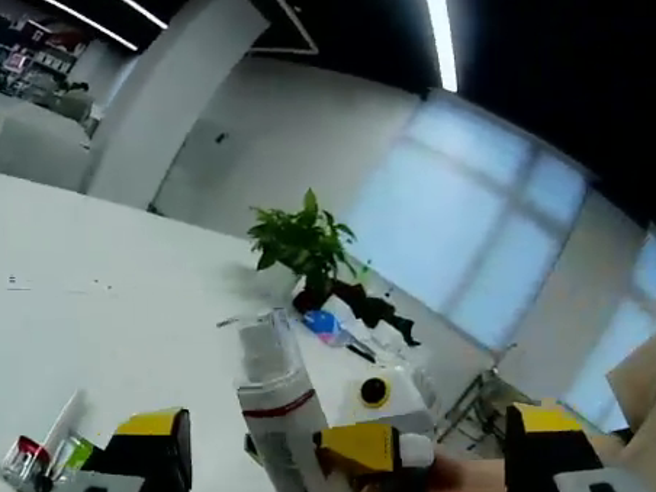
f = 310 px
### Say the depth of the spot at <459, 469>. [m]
0.19m

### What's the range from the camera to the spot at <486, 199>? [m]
2.08m

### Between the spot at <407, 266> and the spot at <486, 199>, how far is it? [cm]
81cm

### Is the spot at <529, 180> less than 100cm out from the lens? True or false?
False

